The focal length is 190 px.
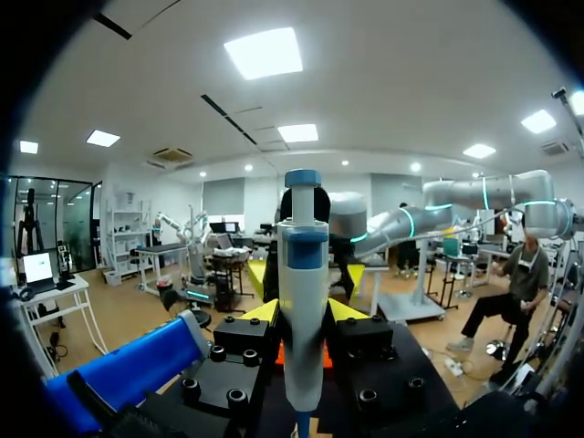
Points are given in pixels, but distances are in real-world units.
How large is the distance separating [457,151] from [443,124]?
126.5cm

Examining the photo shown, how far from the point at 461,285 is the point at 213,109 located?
4971 mm

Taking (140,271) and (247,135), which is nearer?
(247,135)

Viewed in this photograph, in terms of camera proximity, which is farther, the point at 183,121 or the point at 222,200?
the point at 222,200

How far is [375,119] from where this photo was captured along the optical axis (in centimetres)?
234.0

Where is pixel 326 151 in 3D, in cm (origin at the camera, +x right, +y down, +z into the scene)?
(49.2, -152.3, 361.7)

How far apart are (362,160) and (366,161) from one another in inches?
4.60

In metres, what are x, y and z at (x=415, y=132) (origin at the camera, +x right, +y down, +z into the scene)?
(1.891, -1.590, 2.517)

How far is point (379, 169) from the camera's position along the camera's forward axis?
4680 millimetres

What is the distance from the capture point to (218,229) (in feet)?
18.171

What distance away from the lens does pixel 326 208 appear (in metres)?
0.262

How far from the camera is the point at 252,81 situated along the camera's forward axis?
1.552 m

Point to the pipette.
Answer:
[303,302]

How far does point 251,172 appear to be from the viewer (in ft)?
16.551

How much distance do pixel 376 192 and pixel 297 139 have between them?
305.5cm

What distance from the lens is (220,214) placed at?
578.8 centimetres

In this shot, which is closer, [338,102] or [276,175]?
[338,102]

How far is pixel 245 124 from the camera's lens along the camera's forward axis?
2.535 meters
